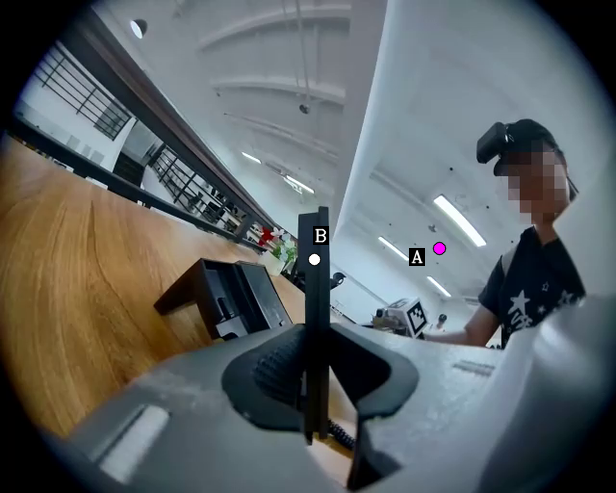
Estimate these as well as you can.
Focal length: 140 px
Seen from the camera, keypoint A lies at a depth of 3.50 m.
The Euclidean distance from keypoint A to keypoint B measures 5.09 m.
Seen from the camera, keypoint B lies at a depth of 0.10 m.
